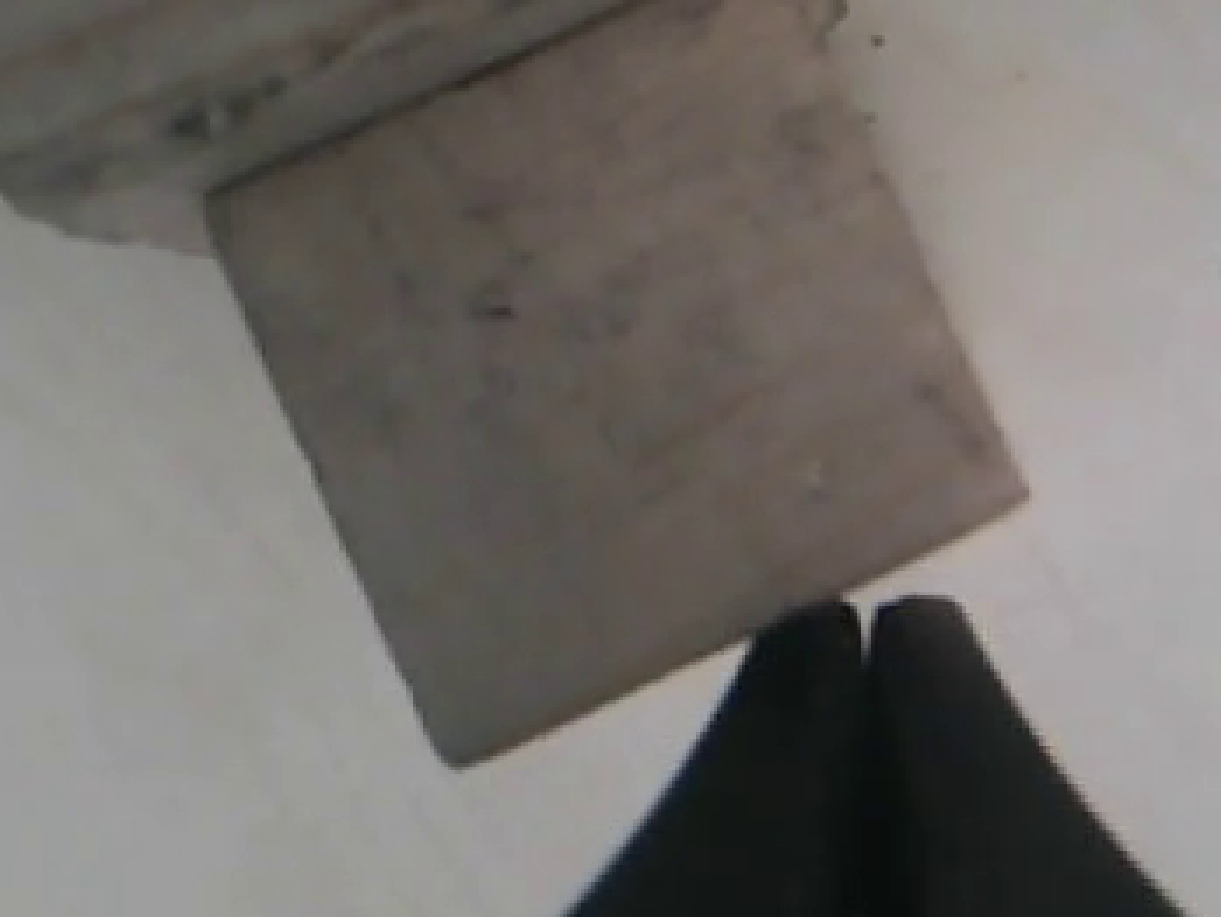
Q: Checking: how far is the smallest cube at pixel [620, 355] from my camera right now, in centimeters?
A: The depth is 10.0 cm.
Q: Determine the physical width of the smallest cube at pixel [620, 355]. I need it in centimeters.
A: I'd say 3.7 cm.
